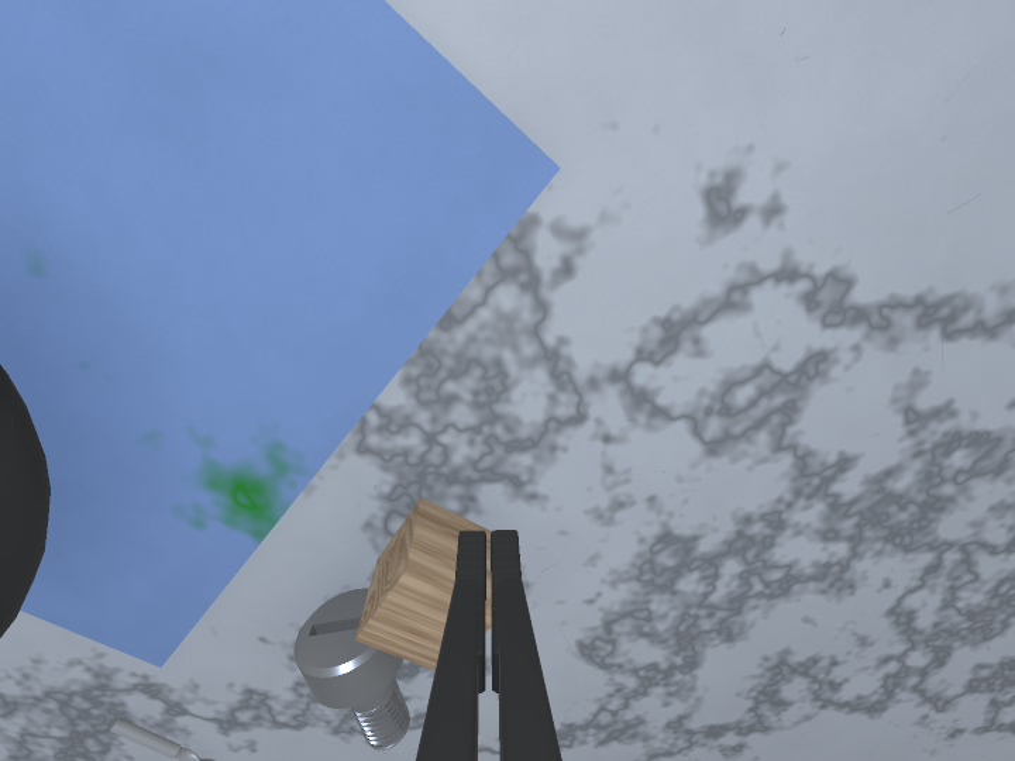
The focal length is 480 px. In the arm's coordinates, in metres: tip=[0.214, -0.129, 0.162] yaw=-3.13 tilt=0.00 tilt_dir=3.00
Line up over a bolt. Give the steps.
Bolt: at (353, 670)
Going straight down, the gripper lands at: (487, 398)
Offset right in the picture ≈ -0.047 m
Offset up in the picture ≈ -0.088 m
Picture right, in the arm's axes = (cos(yaw), sin(yaw)) = (cos(-3.13), sin(-3.13)) = (-1.000, -0.012)
Picture up, in the arm's axes = (-sin(yaw), cos(yaw)) = (0.012, -1.000)
Move = offset right × picture right + offset up × picture up = -0.047 × (-1.000, -0.012) + (-0.088) × (0.012, -1.000) = (0.046, 0.089) m
Goal = tip + move = (0.214, -0.129) + (0.046, 0.089) = (0.260, -0.040) m
Distance to move = √(0.046² + 0.089²) = 0.100 m
Lined up to begin with (within 0.02 m)? 0.100 ≥ 0.02, so no
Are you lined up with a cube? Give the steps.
Cube: at (416, 585)
Going straight down, the gripper lands at: (487, 398)
Offset right in the picture ≈ -0.023 m
Offset up in the picture ≈ -0.049 m
Picture right, in the arm's axes = (cos(yaw), sin(yaw)) = (cos(-3.13), sin(-3.13)) = (-1.000, -0.012)
Picture up, in the arm's axes = (-sin(yaw), cos(yaw)) = (0.012, -1.000)
Move = offset right × picture right + offset up × picture up = -0.023 × (-1.000, -0.012) + (-0.049) × (0.012, -1.000) = (0.022, 0.049) m
Goal = tip + move = (0.214, -0.129) + (0.022, 0.049) = (0.236, -0.080) m
Distance to move = √(0.022² + 0.049²) = 0.054 m
Lined up (within 0.02 m)? 0.054 ≥ 0.02, so no
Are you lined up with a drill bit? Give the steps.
Drill bit: at (154, 741)
Going straight down, the gripper lands at: (487, 398)
Offset right in the picture ≈ -0.160 m
Offset up in the picture ≈ -0.182 m
Picture right, in the arm's axes = (cos(yaw), sin(yaw)) = (cos(-3.13), sin(-3.13)) = (-1.000, -0.012)
Picture up, in the arm's axes = (-sin(yaw), cos(yaw)) = (0.012, -1.000)
Move = offset right × picture right + offset up × picture up = -0.160 × (-1.000, -0.012) + (-0.182) × (0.012, -1.000) = (0.158, 0.184) m
Goal = tip + move = (0.214, -0.129) + (0.158, 0.184) = (0.372, 0.055) m
Distance to move = √(0.158² + 0.184²) = 0.243 m
Lined up (within 0.02 m)? 0.243 ≥ 0.02, so no
